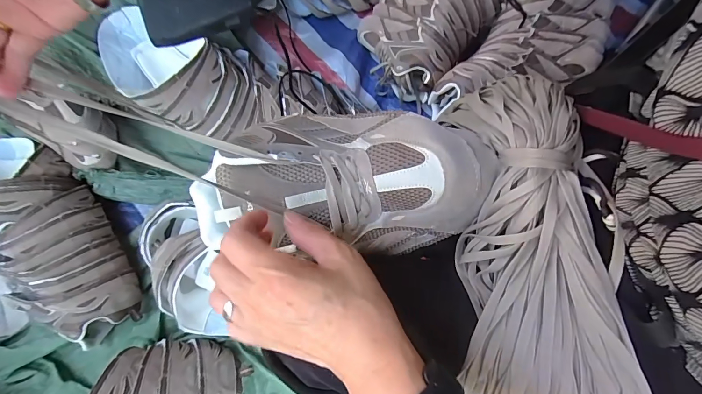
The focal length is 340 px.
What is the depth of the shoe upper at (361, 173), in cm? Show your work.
Opposite edges: (191, 185), (491, 185)
True size ≈ 27.7 cm
Size in pixels = 491 − 191 = 300 px
Distance from the camera = focal length × true size / size in pixels = 340 × 27.7 / 300 = 31.4 cm
